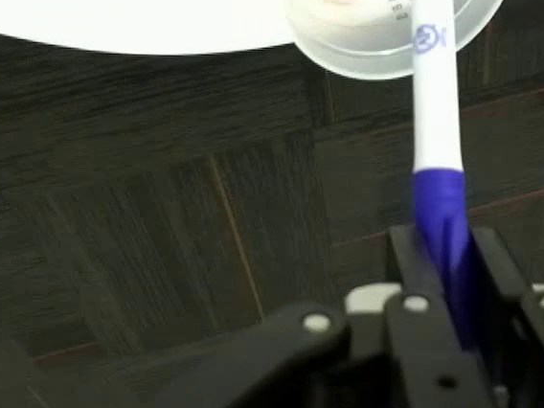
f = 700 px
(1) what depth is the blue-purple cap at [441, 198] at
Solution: 15.6 centimetres
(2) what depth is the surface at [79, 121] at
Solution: 131.8 centimetres
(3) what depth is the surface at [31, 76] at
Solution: 123.5 centimetres
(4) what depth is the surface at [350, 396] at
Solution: 12.2 centimetres
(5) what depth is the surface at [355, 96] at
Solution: 138.9 centimetres
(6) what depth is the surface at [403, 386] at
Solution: 9.7 centimetres
